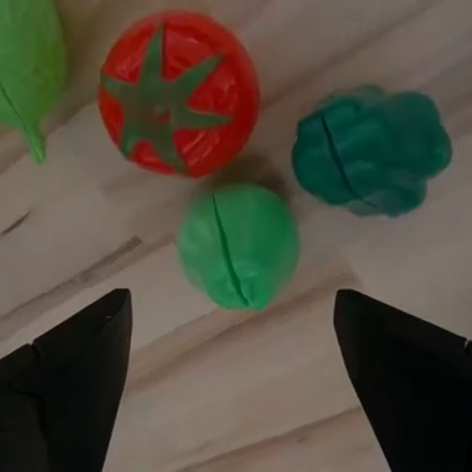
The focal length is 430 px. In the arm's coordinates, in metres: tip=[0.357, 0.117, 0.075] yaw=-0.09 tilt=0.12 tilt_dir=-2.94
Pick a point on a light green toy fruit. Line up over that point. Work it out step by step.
Light green toy fruit: pixel (239, 235)
Where the gripper would land: (239, 257)
Offset right in the picture ≈ 0.000 m
Offset up in the picture ≈ 0.005 m
Picture right, in the arm's axes = (cos(yaw), sin(yaw)) = (cos(-0.09), sin(-0.09)) = (0.996, -0.090)
Picture up, in the arm's axes = (-sin(yaw), cos(yaw)) = (0.090, 0.996)
Move = offset right × picture right + offset up × picture up = 0.000 × (0.996, -0.090) + 0.005 × (0.090, 0.996) = (0.000, 0.005) m
Goal = tip + move = (0.357, 0.117) + (0.000, 0.005) = (0.357, 0.122) m
Length of the move = √(0.000² + 0.005²) = 0.005 m
Already lined up (within 0.02 m)? 0.005 < 0.02, so yes
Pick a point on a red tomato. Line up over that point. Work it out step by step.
Red tomato: pixel (177, 105)
Where the gripper would land: (239, 257)
Offset right in the picture ≈ -0.019 m
Offset up in the picture ≈ 0.048 m
Picture right, in the arm's axes = (cos(yaw), sin(yaw)) = (cos(-0.09), sin(-0.09)) = (0.996, -0.090)
Picture up, in the arm's axes = (-sin(yaw), cos(yaw)) = (0.090, 0.996)
Move = offset right × picture right + offset up × picture up = -0.019 × (0.996, -0.090) + 0.048 × (0.090, 0.996) = (-0.015, 0.050) m
Goal = tip + move = (0.357, 0.117) + (-0.015, 0.050) = (0.342, 0.167) m
Length of the move = √((-0.015)² + 0.050²) = 0.052 m
Already lined up (within 0.02 m)? 0.052 ≥ 0.02, so no
